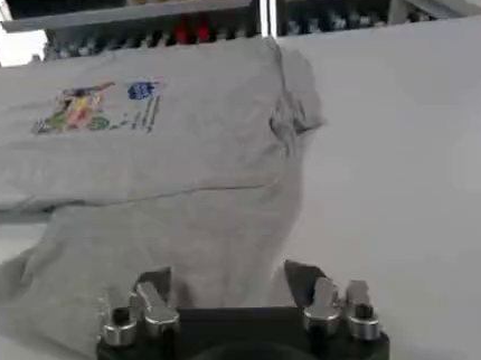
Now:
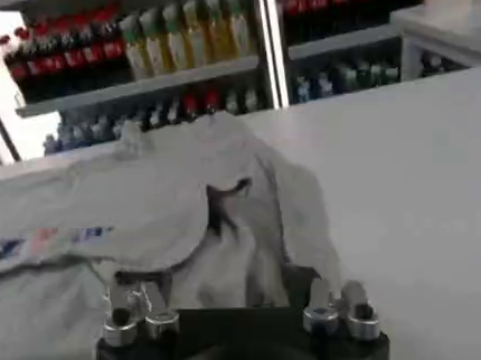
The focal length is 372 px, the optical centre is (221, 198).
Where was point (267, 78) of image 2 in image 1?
[258, 21]
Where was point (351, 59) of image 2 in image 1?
[343, 8]
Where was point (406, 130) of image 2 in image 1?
[363, 66]
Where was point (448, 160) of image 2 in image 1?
[388, 91]
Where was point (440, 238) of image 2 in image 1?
[362, 143]
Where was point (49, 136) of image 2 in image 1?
[35, 56]
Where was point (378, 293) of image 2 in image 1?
[306, 175]
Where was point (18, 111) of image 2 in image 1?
[3, 24]
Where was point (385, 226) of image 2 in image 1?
[324, 133]
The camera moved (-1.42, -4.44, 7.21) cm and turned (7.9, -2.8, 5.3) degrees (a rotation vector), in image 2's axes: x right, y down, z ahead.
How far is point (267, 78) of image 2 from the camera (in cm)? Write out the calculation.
In image 1: (258, 21)
Lens distortion: small
Corrected for the turn = (258, 21) rotated by (-7.9, 2.8, -5.3) degrees = (261, 76)
Disparity in x = 261 - 267 = -6 px, too small to triangulate
Depth by eye ~ 115.6 cm
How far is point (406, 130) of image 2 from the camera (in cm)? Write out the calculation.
In image 1: (363, 66)
Lens distortion: small
Corrected for the turn = (363, 66) rotated by (-7.9, 2.8, -5.3) degrees = (368, 107)
Disparity in x = 368 - 406 = -38 px
Pixels from centre = 368 - 221 = 147 px
Depth = (focal length * move right - pixels from centre * move ahead) / disparity = (372 * (-1.42) - 147 * 7.21) / (-38) = (-528.24 - 1059.87) / (-38) = -1588.11 / (-38) = 41.8 cm
